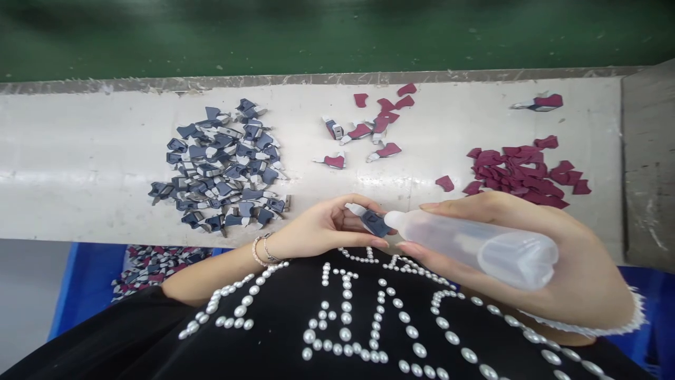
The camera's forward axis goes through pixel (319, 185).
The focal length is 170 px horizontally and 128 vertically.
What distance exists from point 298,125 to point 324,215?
233mm

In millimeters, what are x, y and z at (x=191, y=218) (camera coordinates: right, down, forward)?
(-237, 81, 306)

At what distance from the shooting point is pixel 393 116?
294 millimetres

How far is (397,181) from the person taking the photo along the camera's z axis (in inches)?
11.63

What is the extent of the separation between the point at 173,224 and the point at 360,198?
1.225ft

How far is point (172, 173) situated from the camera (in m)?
0.337

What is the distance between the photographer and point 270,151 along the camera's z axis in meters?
0.297

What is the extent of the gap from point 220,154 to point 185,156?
0.069m

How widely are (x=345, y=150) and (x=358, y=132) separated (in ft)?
0.145

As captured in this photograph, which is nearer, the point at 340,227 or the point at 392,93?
the point at 340,227

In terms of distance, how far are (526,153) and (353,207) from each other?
339 mm

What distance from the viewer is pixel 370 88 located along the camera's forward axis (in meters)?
0.299

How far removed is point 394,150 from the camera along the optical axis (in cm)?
27.9

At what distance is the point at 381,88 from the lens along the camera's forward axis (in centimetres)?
29.8

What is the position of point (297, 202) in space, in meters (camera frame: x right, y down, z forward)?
(-0.041, 0.040, 0.307)

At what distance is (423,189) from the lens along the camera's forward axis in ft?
0.951

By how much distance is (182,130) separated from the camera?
0.998ft

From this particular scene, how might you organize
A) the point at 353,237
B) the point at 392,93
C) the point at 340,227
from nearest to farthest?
the point at 353,237 < the point at 340,227 < the point at 392,93

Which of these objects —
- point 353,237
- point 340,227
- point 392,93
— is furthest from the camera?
point 392,93

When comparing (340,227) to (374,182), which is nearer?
(340,227)

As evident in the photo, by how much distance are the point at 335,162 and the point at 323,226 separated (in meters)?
0.156

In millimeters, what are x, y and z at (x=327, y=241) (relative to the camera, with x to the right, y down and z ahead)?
(8, 77, 172)
